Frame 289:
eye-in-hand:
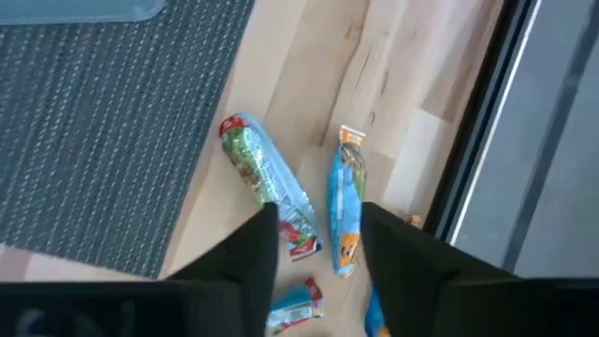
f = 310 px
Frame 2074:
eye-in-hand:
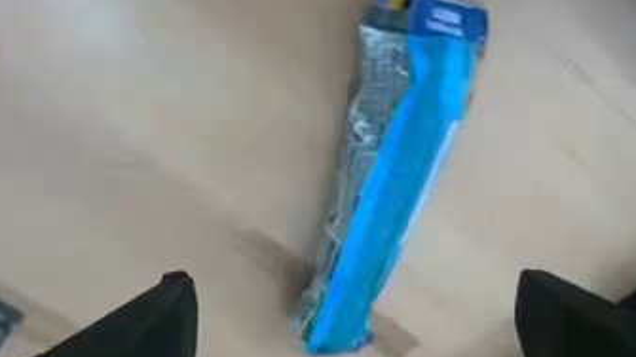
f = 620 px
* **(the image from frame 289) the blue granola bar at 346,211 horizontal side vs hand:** Right.
